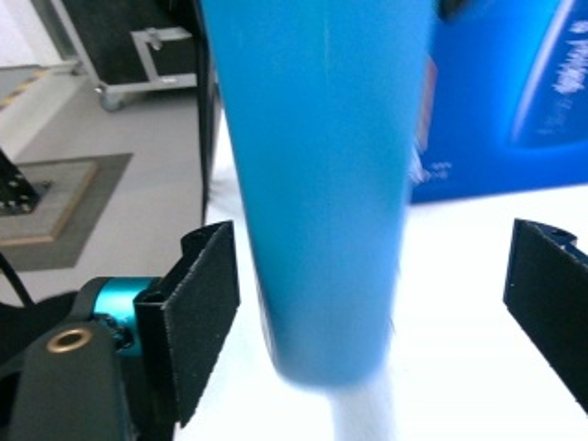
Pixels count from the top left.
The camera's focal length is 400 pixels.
Question: Please report the distance between the lens and the point at (107,61). In cm, please. Use a full sentence.
Answer: As far as I can tell, the point at (107,61) is 224.0 cm from the camera.

Question: Please report the distance between the lens and the point at (426,368). In cm, please. Use a full sentence.
Answer: As far as I can tell, the point at (426,368) is 22.1 cm from the camera.

Question: Please report the distance between the lens and the point at (428,124). In cm, please. Use a full sentence.
Answer: As far as I can tell, the point at (428,124) is 26.4 cm from the camera.

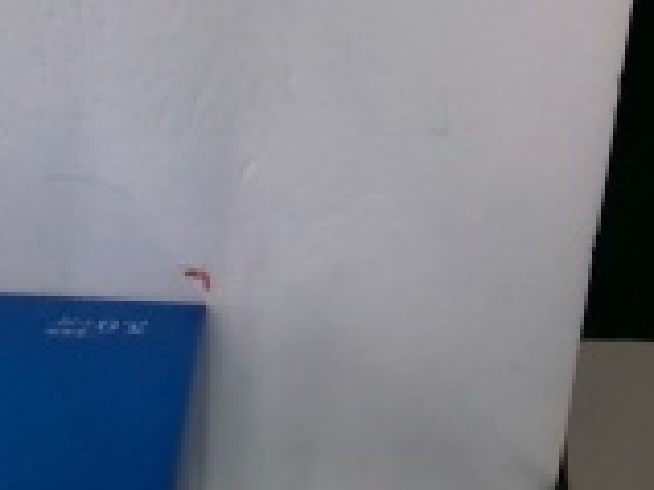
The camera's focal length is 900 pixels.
Question: Please report the distance between the lens and the point at (133,479). In cm, please. Use a full sentence.
Answer: As far as I can tell, the point at (133,479) is 21.3 cm from the camera.

Question: Please report the distance between the lens and the point at (306,426). In cm, please. Use a full sentence.
Answer: As far as I can tell, the point at (306,426) is 35.3 cm from the camera.

Question: Please report the distance between the lens and the point at (651,203). In cm, please. Use a full sentence.
Answer: As far as I can tell, the point at (651,203) is 42.4 cm from the camera.

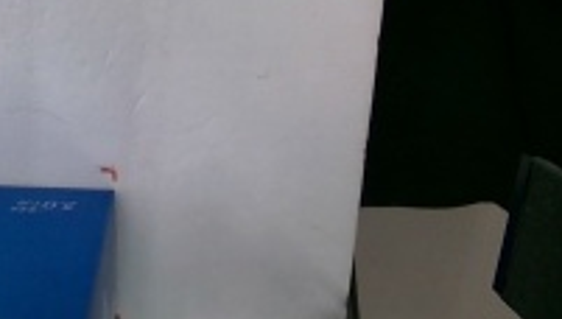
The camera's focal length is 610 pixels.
Question: Please report the distance between the lens and the point at (294,127). In cm, please. Use a full sentence.
Answer: As far as I can tell, the point at (294,127) is 35.2 cm from the camera.

Question: Please report the distance between the lens and the point at (345,82). In cm, please. Use a full sentence.
Answer: As far as I can tell, the point at (345,82) is 35.1 cm from the camera.

Question: Please report the distance between the lens and the point at (527,29). In cm, please. Use a full sentence.
Answer: As far as I can tell, the point at (527,29) is 43.3 cm from the camera.

